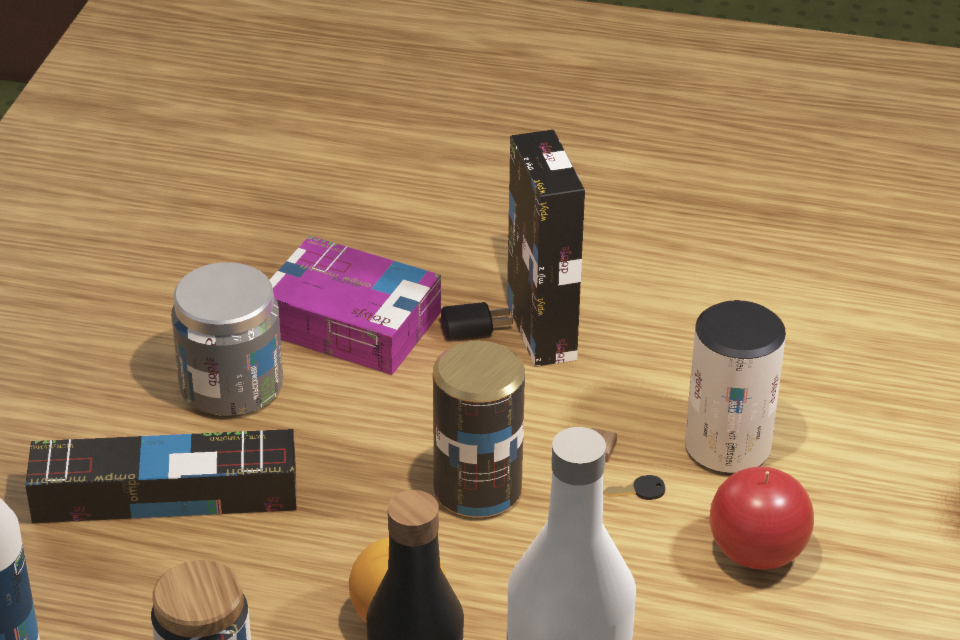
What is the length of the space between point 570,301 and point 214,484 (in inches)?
12.59

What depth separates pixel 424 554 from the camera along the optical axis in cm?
124.3

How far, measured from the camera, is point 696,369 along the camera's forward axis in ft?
5.10

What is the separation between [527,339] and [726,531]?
0.28 m

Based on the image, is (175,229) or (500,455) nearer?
(500,455)

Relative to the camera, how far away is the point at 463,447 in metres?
1.51

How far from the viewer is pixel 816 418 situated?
1647 millimetres

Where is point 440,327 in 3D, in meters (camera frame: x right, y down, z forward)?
(-0.032, 0.006, 1.730)

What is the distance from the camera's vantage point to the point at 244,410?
1636 millimetres

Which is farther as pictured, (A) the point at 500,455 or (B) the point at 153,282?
(B) the point at 153,282

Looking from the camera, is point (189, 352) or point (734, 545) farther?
point (189, 352)

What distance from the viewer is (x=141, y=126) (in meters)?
1.96

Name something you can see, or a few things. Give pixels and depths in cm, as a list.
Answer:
- charger [471,320]: 170.8 cm
- key [640,488]: 158.0 cm

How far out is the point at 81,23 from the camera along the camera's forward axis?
6.873 feet

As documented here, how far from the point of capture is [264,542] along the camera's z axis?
1.54 meters

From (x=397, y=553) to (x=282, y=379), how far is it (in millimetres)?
441

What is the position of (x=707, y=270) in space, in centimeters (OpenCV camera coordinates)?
(19.3, -4.2, 179.2)

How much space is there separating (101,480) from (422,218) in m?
0.44
